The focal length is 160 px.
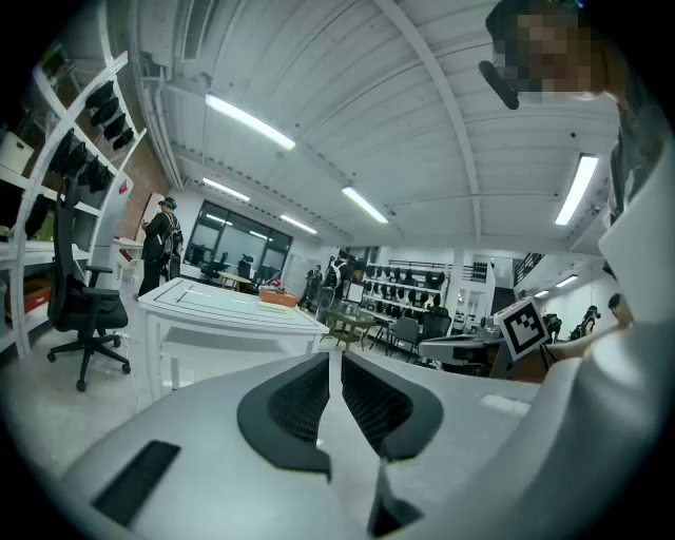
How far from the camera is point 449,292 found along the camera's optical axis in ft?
9.95

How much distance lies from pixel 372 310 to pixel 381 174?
3.04 m

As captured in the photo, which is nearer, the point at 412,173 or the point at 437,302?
the point at 412,173

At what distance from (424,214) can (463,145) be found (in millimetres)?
1897

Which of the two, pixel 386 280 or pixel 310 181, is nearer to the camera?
pixel 310 181

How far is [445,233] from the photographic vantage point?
3.39 m

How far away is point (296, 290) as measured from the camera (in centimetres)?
592.4

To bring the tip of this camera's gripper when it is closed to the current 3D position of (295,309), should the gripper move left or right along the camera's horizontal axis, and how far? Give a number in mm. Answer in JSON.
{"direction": "left", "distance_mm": 288}

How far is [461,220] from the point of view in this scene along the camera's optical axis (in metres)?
2.67

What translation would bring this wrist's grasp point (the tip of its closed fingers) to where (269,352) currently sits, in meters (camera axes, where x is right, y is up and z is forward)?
(-0.375, -0.399, 0.663)

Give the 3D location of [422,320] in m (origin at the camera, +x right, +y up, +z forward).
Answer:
(1.645, -0.959, 2.759)

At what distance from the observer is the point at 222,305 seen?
62.6 cm

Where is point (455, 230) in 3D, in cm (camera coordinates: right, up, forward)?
(270.7, 91.5, 308.4)

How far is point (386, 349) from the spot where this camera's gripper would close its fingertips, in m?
3.15

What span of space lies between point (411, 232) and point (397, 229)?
1.320 feet

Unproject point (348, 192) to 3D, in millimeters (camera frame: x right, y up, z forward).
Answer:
(193, 1277, 2436)

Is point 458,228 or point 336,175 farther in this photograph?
point 458,228

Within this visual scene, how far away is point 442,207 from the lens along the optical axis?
99.43 inches

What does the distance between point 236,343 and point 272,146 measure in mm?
2889

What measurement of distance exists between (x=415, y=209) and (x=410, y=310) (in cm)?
207.5

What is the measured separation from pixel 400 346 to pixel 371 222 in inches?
121.95

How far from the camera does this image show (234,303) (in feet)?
2.42

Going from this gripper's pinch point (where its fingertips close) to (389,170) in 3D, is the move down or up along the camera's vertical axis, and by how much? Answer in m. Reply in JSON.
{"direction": "up", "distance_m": 1.597}

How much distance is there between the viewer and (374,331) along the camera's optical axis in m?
3.70

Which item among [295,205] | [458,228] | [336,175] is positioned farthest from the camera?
[295,205]

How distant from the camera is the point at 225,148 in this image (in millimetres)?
2234

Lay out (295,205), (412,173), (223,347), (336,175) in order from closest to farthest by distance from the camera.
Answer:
(223,347), (412,173), (336,175), (295,205)
